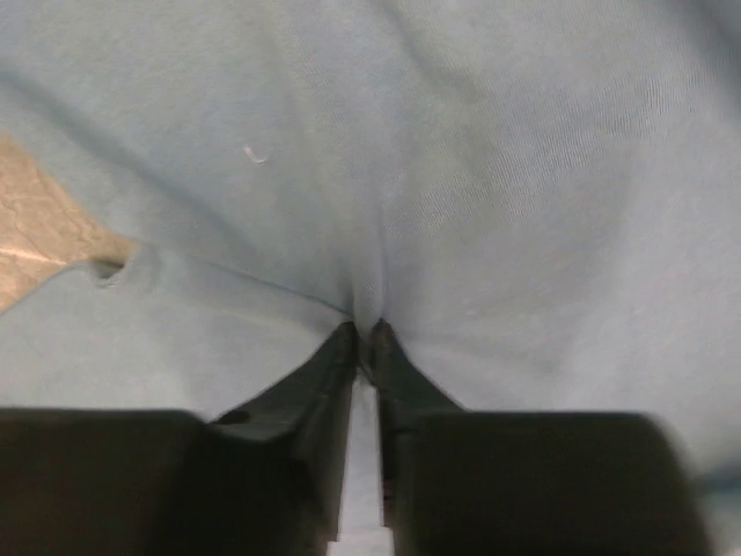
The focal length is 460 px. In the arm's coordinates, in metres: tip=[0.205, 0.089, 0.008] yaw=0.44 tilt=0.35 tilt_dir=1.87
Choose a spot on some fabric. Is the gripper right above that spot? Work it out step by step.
Fabric: pixel (503, 178)
Going straight down, the gripper lands at: (362, 328)
Error right in the image: about 0.040 m
Error up in the image: about 0.050 m
Image right, in the arm's axes = (cos(yaw), sin(yaw)) = (cos(0.44), sin(0.44)) = (0.905, 0.426)
Image up, in the arm's axes = (-sin(yaw), cos(yaw)) = (-0.426, 0.905)
Move = error right * image right + error up * image up = 0.040 * (0.905, 0.426) + 0.050 * (-0.426, 0.905) = (0.015, 0.062) m
Goal = tip + move = (0.205, 0.089) + (0.015, 0.062) = (0.220, 0.151) m
Distance to move = sqrt(0.015^2 + 0.062^2) = 0.064 m
Lined up (within 0.02 m)? 0.064 >= 0.02, so no
